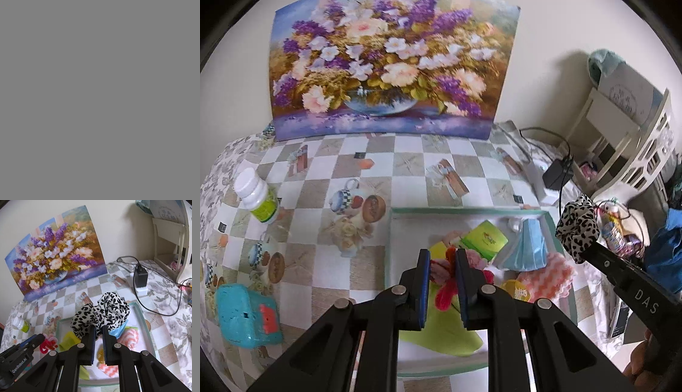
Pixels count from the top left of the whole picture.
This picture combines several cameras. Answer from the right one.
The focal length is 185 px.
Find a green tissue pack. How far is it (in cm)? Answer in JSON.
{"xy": [484, 240], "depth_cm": 24.1}
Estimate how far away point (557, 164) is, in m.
0.33
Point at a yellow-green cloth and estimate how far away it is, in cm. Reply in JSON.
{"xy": [441, 329], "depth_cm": 18.8}
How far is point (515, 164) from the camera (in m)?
0.43
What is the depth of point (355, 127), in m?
0.39
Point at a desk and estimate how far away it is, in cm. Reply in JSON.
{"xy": [411, 178], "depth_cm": 34.1}
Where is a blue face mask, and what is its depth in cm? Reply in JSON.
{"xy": [527, 250], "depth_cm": 23.6}
